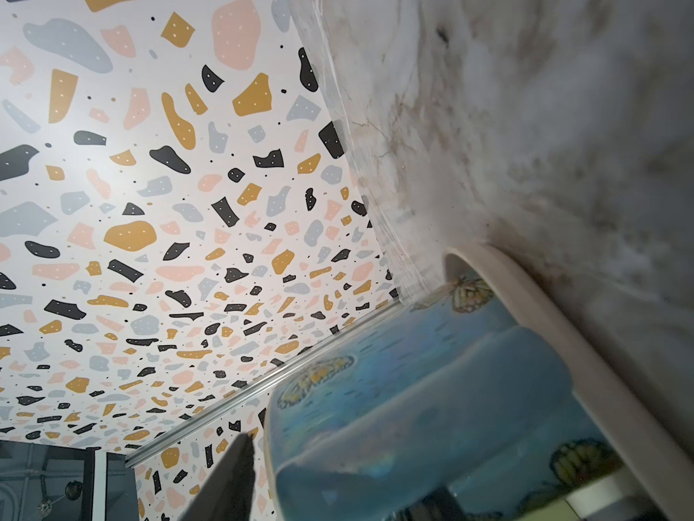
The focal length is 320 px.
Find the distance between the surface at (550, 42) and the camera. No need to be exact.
0.06 m
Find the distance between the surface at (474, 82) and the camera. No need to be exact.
0.09 m
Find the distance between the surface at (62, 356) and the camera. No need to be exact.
0.56 m
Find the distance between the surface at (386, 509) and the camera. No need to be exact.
0.07 m
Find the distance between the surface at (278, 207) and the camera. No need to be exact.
0.52 m
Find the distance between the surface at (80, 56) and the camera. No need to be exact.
0.29 m
